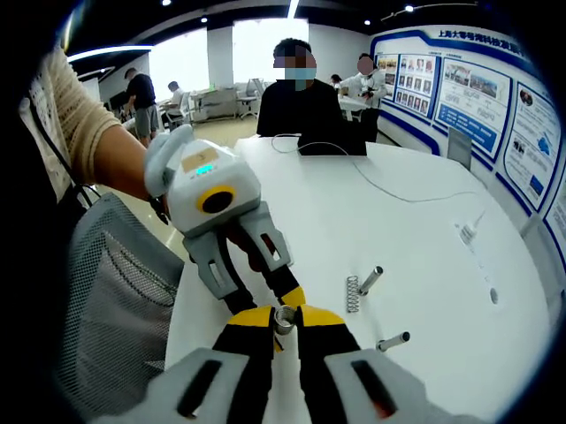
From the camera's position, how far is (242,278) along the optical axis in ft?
0.80

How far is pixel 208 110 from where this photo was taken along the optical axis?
12.195ft

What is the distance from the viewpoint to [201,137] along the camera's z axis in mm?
3106

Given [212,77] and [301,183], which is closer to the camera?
[301,183]

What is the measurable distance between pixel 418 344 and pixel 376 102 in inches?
95.87

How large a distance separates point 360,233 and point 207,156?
277 mm

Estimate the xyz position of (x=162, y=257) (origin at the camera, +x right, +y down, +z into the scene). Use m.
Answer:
(-0.182, 0.057, 0.225)

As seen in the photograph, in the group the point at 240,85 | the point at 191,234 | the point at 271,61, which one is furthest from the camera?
the point at 240,85

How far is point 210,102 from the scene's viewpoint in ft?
11.75

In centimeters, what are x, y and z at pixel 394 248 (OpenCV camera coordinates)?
(18.8, 5.3, 28.2)

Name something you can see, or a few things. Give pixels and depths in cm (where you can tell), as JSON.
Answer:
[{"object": "mesh chair", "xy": [115, 299]}, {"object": "pins", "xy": [370, 280], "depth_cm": 20.3}]

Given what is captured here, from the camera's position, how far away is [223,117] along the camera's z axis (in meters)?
3.94

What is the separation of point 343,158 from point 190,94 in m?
4.60

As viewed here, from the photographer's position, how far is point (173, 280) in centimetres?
24.2

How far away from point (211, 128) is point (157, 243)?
4082 millimetres

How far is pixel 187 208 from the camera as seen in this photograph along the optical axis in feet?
0.36

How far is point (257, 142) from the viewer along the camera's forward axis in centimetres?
61.8

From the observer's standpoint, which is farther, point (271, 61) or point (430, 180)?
point (271, 61)
